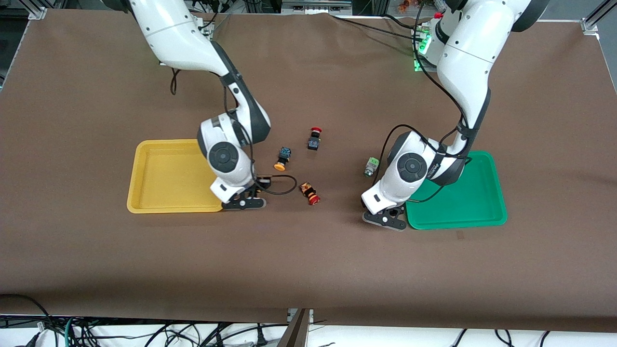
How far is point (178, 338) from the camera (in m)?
0.943
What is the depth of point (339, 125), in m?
1.167
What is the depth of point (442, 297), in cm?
98.0
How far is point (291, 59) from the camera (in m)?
1.250
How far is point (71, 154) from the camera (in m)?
1.136
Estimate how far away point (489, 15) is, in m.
0.610
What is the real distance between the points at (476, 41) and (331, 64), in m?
0.679
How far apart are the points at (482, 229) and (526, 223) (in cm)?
15.3
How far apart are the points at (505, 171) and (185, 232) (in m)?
1.125
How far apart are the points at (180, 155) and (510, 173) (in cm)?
117.2
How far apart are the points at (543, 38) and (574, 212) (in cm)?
73.1
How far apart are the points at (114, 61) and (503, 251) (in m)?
1.597
